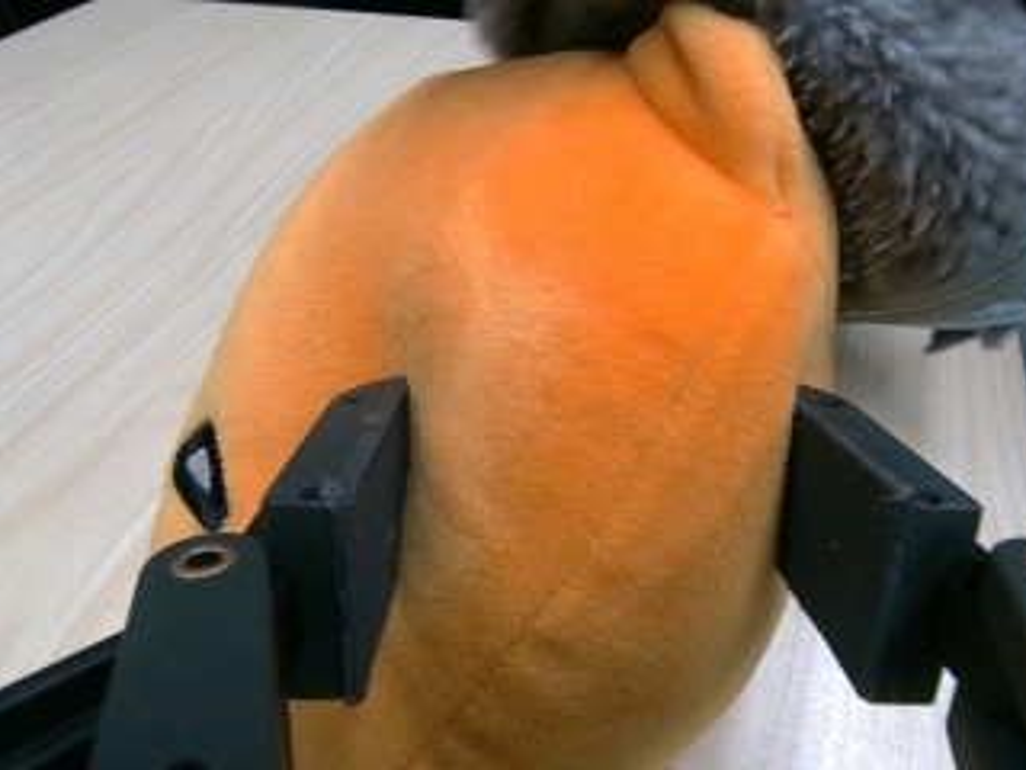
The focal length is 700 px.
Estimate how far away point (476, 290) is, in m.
0.09
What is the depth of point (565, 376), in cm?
8.4
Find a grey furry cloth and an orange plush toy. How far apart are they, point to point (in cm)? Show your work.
Grey furry cloth: at (963, 94), depth: about 10.7 cm
Orange plush toy: at (553, 248), depth: about 8.8 cm
Offset in the image plane: about 7.0 cm
Depth offset = 10.7 - 8.8 = 1.9 cm
Straight-line distance = sqrt(offset in the image plane^2 + depth offset^2) = sqrt(7.0^2 + 1.9^2) = 7.3 cm
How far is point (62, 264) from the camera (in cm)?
27.9
